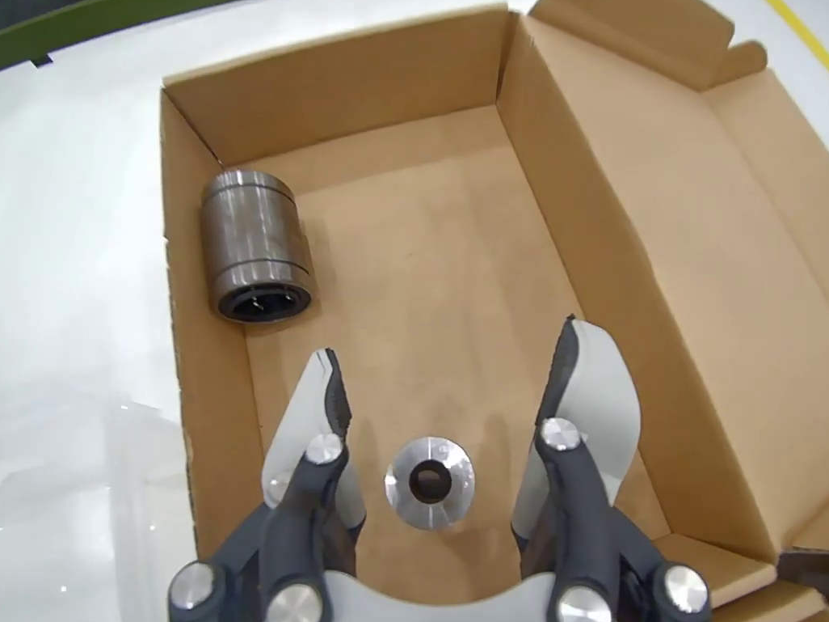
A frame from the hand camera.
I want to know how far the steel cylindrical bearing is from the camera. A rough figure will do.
19 centimetres
